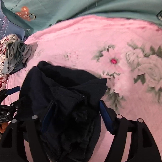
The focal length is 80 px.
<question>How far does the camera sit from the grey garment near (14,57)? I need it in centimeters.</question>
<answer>25.4</answer>
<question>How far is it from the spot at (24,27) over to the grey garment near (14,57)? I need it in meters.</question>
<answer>0.317</answer>
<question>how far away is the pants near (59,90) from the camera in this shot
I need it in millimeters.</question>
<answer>125</answer>
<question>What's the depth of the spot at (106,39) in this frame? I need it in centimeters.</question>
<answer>20.7</answer>
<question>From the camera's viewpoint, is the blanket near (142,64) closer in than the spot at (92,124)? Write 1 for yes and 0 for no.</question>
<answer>0</answer>
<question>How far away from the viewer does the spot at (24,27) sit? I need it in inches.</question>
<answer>14.1</answer>
